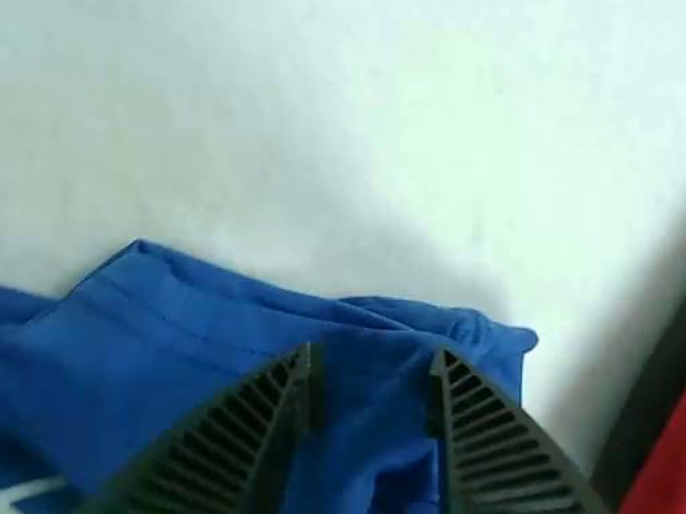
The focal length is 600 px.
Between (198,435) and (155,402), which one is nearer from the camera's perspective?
(198,435)

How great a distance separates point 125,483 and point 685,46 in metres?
0.17

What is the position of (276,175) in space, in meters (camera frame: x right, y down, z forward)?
(-0.017, -0.021, 0.159)

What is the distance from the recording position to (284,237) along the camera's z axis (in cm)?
16.1

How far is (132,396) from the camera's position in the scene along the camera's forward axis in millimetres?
142

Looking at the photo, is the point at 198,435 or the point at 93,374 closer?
the point at 198,435

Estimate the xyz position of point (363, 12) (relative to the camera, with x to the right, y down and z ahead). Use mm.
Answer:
(5, -62, 157)

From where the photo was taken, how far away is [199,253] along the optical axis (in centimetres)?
16.0

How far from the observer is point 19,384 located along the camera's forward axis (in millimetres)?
141

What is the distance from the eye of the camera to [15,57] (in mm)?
156

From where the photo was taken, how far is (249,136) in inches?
6.25

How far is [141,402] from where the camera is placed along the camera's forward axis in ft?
0.47

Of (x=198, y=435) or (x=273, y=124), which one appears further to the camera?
(x=273, y=124)

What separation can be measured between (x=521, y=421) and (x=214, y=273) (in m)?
0.09

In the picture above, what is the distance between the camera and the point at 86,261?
0.16m

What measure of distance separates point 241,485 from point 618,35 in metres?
0.14

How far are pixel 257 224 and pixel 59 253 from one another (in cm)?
5.2

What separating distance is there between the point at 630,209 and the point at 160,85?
4.99 inches

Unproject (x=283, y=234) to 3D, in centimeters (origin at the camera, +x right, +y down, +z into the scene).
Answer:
(-1.6, -0.6, 16.1)

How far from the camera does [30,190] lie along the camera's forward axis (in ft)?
0.52
